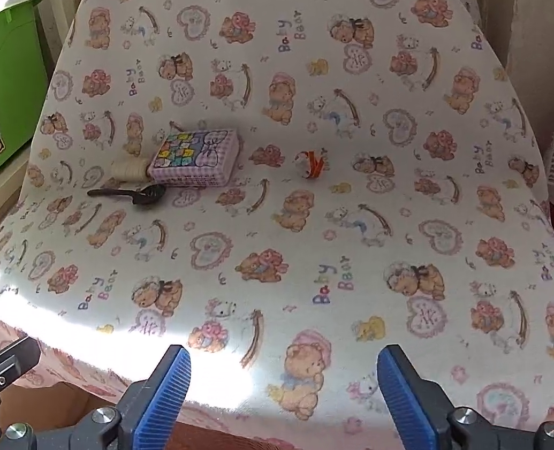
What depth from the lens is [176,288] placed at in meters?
0.208

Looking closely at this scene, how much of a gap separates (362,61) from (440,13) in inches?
3.34

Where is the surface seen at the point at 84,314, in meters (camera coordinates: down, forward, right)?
(0.059, 0.197, -0.136)

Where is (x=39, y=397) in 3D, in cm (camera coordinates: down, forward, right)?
(29.0, 41.0, -42.8)

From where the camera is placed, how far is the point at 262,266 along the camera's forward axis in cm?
21.2

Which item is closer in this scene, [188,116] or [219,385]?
[219,385]

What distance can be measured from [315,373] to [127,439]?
0.110m

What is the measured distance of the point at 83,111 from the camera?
308 mm

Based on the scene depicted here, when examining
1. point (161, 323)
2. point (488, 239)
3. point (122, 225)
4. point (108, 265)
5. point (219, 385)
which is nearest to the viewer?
point (219, 385)

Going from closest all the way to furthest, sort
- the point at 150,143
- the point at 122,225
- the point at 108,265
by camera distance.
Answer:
the point at 108,265, the point at 122,225, the point at 150,143

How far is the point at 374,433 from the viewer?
131 millimetres

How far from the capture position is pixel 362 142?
0.293m

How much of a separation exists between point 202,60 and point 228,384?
0.274 m

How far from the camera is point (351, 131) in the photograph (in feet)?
0.956

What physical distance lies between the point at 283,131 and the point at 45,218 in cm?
27.3

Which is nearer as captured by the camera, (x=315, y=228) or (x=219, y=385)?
(x=219, y=385)

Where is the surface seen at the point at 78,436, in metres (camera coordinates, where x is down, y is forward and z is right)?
(0.050, 0.057, -0.050)

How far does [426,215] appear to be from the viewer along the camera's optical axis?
234mm

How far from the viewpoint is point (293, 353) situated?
16.3 cm

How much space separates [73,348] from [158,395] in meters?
0.146

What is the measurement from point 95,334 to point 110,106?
9.90 inches

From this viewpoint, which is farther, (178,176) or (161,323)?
(178,176)

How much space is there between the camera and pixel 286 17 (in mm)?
246
